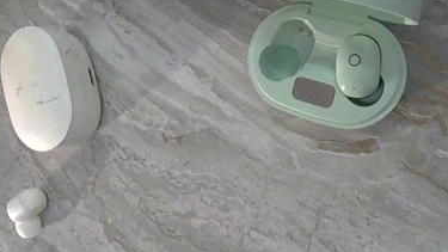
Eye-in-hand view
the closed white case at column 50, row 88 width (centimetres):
4.4
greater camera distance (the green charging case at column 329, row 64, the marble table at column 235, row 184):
marble table
